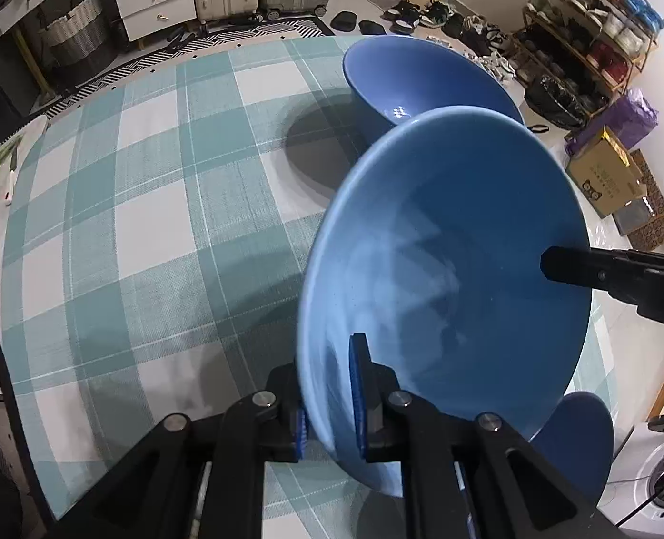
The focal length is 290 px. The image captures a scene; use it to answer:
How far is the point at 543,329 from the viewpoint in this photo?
0.133 meters

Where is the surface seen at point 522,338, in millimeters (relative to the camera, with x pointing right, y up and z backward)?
(112, -41, -142)

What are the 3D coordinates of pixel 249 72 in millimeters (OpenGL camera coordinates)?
(-97, 230, -276)

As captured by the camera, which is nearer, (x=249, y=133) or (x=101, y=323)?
(x=101, y=323)

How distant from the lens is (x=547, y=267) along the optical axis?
12.7cm

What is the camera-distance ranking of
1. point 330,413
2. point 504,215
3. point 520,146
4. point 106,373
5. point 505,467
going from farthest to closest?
point 106,373 > point 504,215 > point 520,146 > point 330,413 > point 505,467

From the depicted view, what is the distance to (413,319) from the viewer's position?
0.156m

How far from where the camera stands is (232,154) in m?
0.238

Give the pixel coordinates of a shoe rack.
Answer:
[588, 32]

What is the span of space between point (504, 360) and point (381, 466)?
106 mm

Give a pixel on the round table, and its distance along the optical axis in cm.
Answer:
[145,217], 21.0 cm

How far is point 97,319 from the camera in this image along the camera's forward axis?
0.179 meters

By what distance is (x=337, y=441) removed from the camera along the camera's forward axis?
0.077 metres

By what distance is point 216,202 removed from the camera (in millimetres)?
222

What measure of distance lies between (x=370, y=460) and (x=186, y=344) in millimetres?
167

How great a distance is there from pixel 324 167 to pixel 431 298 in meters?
0.150

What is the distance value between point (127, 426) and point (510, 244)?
295mm

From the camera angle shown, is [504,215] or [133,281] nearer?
[504,215]

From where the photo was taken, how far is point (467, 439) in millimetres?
64

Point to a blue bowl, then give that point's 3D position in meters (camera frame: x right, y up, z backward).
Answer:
(454, 255), at (0.072, 0.008, -0.162)
